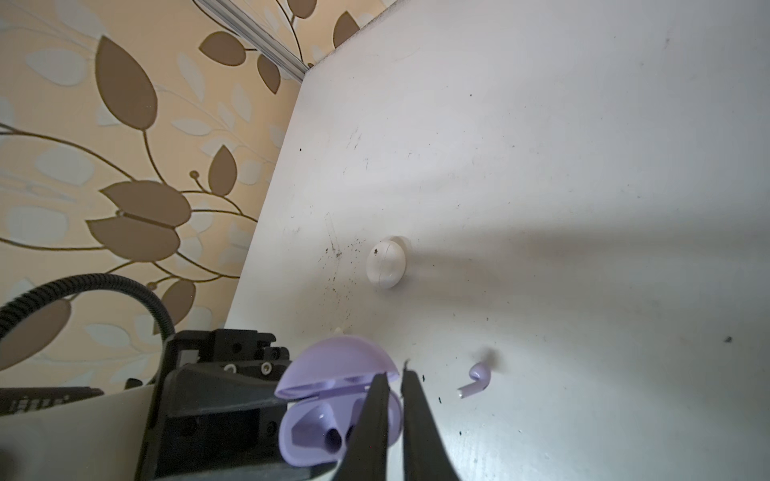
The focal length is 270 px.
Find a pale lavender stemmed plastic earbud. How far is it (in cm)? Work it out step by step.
Pixel: (479, 373)
Edges: (467, 396), (486, 365)
Size in the image = √((486 − 467)² + (396 − 365)²) = 36 px
True size ≈ 2.6 cm
Distance from the camera = focal length × true size ÷ size in the image = 270 × 2.6 ÷ 36 = 19.5 cm
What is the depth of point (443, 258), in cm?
26.3
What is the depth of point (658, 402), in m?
0.146
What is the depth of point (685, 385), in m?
0.142
